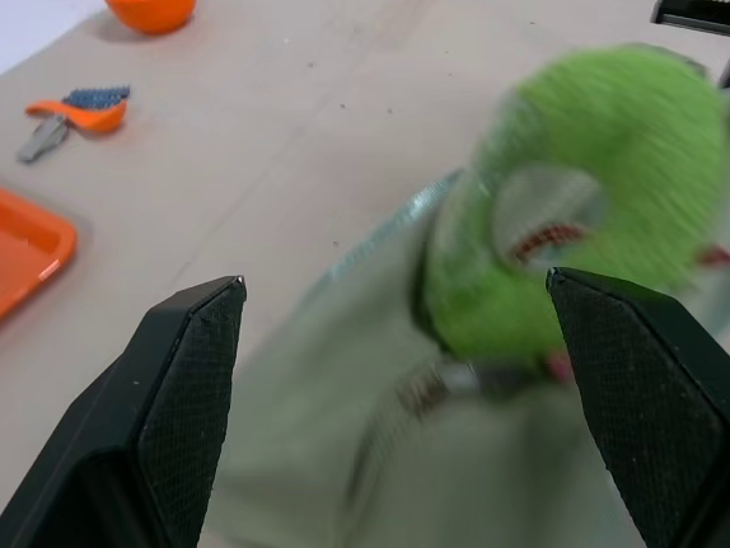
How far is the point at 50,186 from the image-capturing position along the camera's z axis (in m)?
0.422

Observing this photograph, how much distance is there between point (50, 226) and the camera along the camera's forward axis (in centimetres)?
35.4

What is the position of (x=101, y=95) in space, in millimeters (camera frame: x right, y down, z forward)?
(-264, -178, 488)

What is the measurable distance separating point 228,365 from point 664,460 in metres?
0.069

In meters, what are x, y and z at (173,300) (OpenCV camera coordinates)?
(-0.033, 0.005, 0.085)

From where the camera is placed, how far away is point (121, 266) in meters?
0.359

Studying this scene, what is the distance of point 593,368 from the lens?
0.286 feet

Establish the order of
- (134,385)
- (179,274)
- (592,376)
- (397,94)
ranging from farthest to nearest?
(397,94) → (179,274) → (592,376) → (134,385)

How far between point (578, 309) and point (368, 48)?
494mm

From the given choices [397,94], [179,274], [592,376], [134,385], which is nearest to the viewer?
[134,385]

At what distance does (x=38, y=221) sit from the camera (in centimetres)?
35.8

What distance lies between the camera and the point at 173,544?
0.065 metres

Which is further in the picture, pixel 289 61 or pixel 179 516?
pixel 289 61

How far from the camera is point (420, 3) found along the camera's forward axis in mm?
580

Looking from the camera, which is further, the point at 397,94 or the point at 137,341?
the point at 397,94

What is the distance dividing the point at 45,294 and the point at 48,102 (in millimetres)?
244

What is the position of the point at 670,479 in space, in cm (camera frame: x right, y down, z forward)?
(4.0, 2.7, 6.7)

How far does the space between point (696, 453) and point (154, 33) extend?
2.194 ft

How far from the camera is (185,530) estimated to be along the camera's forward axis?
2.70 inches

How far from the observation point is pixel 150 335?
0.072 metres

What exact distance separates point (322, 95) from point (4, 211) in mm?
283

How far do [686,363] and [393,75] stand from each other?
0.465 m
